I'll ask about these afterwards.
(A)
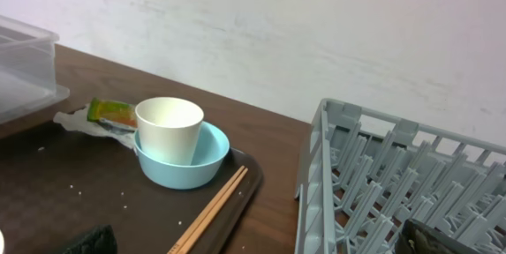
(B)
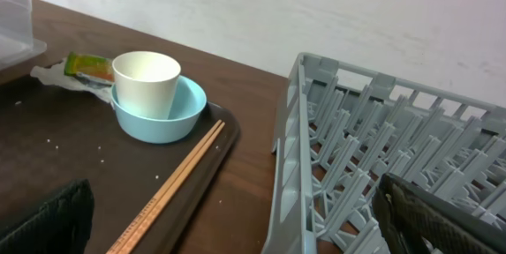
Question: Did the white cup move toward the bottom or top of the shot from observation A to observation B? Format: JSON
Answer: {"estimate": "top"}

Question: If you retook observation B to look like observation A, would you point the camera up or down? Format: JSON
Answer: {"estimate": "up"}

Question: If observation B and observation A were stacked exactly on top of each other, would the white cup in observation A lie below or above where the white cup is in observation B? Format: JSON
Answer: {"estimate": "below"}

